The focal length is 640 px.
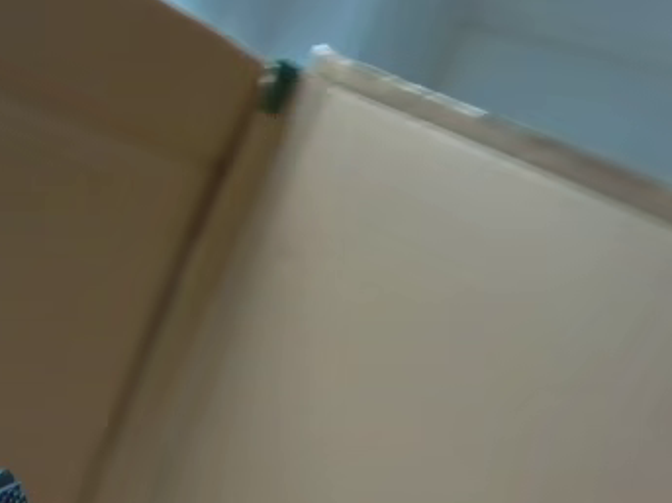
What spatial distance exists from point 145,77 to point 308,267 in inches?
10.75

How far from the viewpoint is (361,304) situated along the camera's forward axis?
725mm

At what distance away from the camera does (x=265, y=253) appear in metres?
0.788

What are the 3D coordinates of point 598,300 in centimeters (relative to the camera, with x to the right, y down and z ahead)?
(25.8, 4.8, 61.4)

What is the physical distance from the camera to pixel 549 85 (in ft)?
7.345

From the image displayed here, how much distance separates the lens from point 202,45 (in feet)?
2.220

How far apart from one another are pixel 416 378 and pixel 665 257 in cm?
27.8

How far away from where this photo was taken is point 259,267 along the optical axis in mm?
789

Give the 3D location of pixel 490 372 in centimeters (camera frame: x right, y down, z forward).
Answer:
(16.0, 12.6, 64.7)

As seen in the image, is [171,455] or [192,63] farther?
[171,455]

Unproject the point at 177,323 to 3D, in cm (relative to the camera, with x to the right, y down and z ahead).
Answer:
(-19.2, 8.8, 77.6)

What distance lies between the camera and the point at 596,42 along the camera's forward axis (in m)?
2.168

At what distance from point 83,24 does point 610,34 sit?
6.624 feet

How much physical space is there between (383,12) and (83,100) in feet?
6.480

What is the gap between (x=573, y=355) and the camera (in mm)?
615

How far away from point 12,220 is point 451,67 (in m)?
2.144

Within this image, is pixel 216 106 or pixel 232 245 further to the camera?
pixel 232 245

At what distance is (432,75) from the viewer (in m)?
2.635

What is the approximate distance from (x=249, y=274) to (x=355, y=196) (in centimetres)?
16.6

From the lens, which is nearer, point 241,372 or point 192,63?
point 192,63

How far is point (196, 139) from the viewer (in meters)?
0.712
